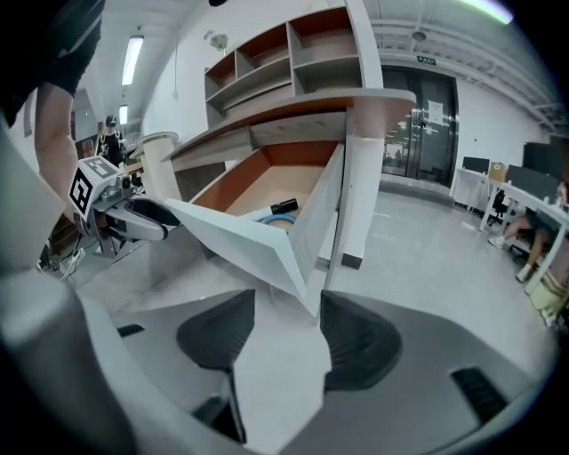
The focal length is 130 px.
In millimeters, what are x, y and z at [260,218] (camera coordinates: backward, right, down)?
(-193, -35, -10)

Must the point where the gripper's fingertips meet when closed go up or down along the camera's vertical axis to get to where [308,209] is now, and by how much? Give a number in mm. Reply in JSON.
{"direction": "up", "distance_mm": 67}

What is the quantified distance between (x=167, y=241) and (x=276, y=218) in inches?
38.99

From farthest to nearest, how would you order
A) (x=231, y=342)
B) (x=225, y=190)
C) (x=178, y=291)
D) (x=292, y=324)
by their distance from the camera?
(x=178, y=291) → (x=292, y=324) → (x=225, y=190) → (x=231, y=342)

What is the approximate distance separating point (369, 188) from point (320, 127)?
0.47 metres

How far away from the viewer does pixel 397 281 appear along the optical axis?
0.63 m

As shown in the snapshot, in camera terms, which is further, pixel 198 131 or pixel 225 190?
pixel 198 131

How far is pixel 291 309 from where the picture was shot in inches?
22.94

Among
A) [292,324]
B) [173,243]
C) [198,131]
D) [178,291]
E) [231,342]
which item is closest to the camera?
[231,342]

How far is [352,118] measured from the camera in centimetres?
16.2

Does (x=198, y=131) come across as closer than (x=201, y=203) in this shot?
No

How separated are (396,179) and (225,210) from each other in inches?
116.04

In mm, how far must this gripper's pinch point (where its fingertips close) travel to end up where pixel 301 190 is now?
172

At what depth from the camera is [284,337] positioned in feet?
1.56

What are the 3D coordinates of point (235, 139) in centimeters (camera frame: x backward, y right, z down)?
(-29.5, -12.3, -21.7)

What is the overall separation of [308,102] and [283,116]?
0.282 feet

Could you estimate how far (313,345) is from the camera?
43.0 cm

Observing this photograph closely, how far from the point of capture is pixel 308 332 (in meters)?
0.48

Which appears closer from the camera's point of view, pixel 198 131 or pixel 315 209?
pixel 315 209

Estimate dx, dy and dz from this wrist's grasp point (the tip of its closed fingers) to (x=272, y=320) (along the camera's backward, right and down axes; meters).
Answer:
(-0.440, -0.045, 0.389)

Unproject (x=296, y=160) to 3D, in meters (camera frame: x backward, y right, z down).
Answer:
(-0.272, 0.027, -0.139)

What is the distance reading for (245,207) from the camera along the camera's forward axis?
244 millimetres

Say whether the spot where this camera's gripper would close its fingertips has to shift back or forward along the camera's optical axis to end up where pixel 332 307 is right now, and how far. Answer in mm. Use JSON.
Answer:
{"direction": "back", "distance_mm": 22}

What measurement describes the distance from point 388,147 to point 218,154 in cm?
300.8

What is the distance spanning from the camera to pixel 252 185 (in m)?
0.28

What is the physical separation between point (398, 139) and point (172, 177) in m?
3.30

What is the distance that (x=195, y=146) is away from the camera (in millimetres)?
406
